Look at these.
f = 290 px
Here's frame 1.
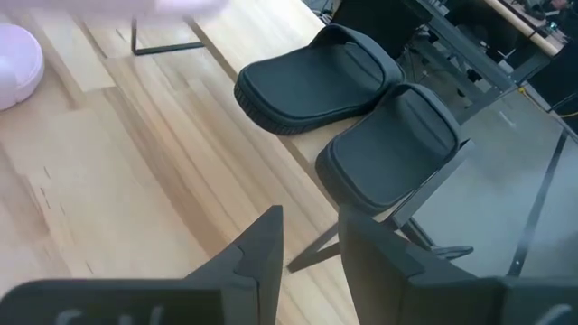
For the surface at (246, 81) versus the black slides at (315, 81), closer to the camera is the surface at (246, 81).
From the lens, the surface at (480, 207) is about 2.1 metres away.
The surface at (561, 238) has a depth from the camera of 2.3 metres.
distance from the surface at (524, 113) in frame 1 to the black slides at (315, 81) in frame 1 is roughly 4.2 metres
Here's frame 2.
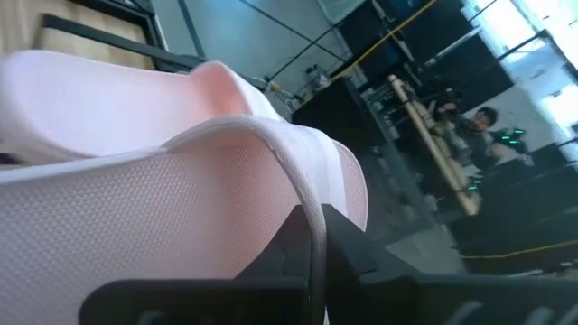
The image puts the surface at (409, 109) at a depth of 2.3 metres.
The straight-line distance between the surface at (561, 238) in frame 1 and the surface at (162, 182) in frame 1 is 3.1 metres.
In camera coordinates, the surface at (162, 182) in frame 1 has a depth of 0.4 metres.
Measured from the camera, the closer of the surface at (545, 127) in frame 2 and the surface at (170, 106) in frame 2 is the surface at (170, 106) in frame 2.
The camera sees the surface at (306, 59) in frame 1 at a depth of 0.3 metres.
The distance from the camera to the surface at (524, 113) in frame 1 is 3.4 metres.
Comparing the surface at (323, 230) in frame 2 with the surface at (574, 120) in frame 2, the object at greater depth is the surface at (574, 120) in frame 2.
